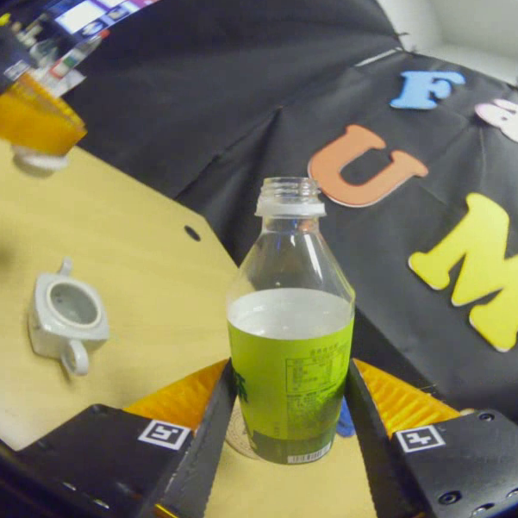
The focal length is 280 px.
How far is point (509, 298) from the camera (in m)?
0.485
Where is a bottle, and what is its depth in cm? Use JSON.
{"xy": [289, 296], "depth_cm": 10.9}
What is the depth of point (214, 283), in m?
0.614
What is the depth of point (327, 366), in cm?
10.7
